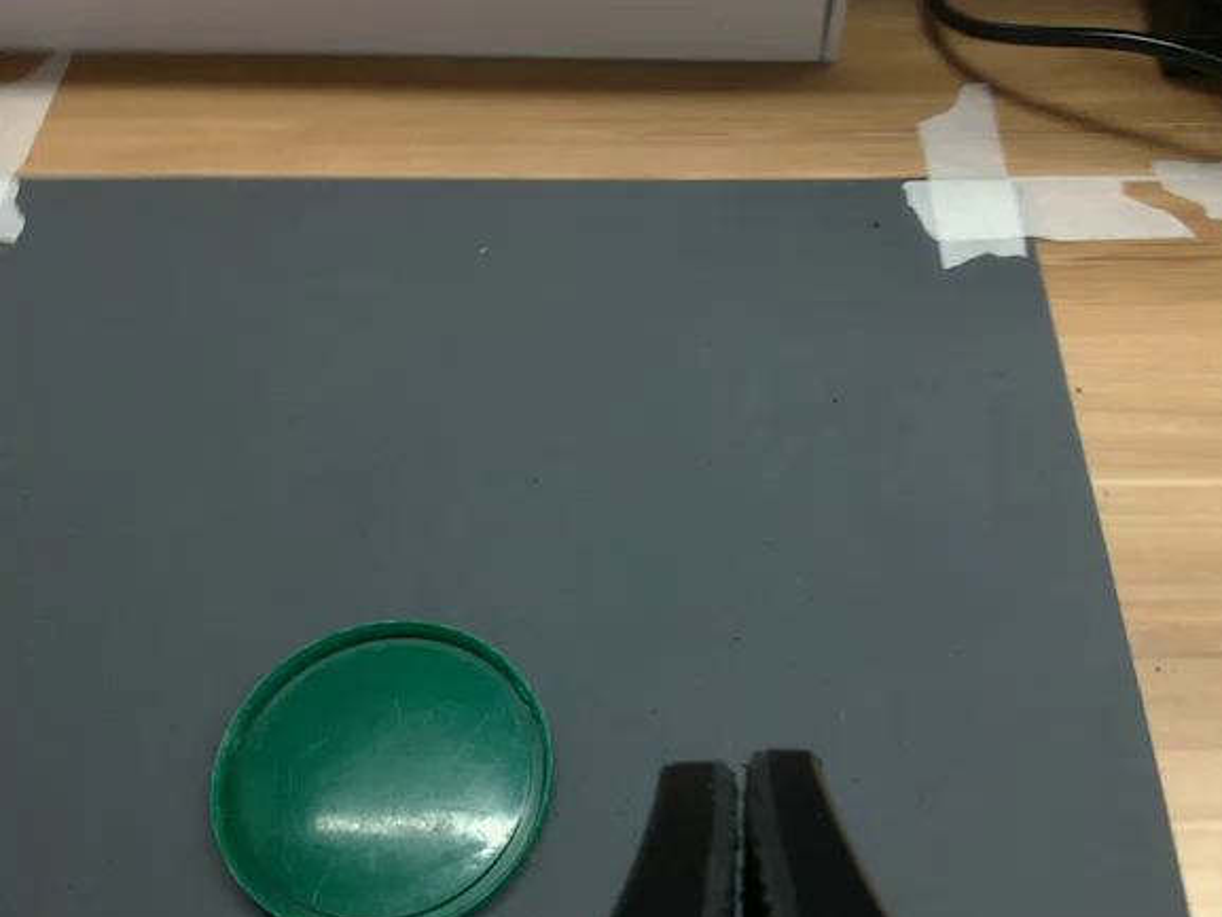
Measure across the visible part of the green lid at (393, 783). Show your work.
Real size ≈ 8.5 cm
Edge pixels: (212, 783), (549, 783)
Apparent size = 549 - 212 = 337 px
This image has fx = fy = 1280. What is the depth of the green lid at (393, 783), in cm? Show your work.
Depth = focal length · real size / apparent size = 1280 · 8.5 / 337 = 32.3 cm
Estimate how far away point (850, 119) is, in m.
0.49
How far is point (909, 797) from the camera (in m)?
0.34
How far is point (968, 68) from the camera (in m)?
0.51
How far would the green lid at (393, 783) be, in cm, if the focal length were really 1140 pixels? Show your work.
Depth = focal length · real size / apparent size = 1140 · 8.5 / 337 = 28.8 cm
